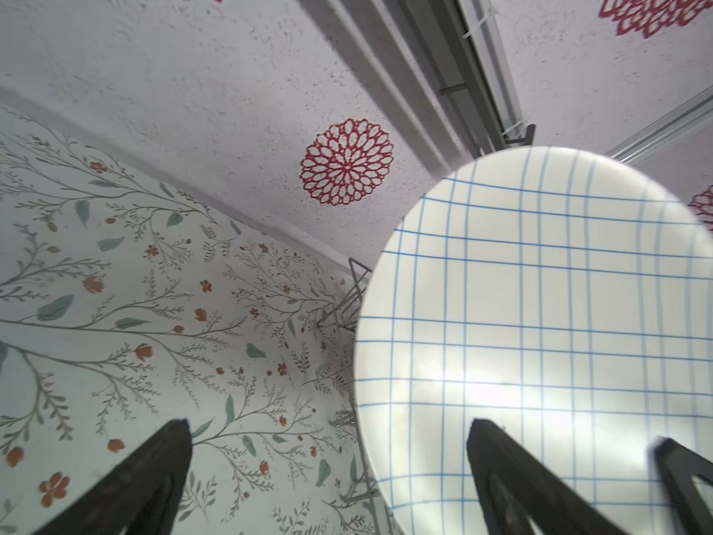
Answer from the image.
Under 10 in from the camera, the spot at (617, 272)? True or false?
true
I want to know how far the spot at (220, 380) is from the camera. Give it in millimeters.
310 mm
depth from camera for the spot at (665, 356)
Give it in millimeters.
188 mm
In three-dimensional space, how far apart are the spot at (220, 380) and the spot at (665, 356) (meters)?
0.352 m
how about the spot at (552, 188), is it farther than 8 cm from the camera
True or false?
true
